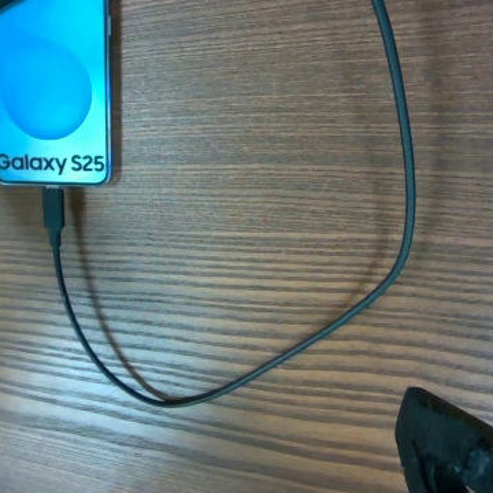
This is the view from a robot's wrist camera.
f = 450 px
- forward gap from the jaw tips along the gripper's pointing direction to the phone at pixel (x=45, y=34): 18 cm
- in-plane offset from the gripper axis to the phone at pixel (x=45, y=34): 7 cm to the left; 8 cm up
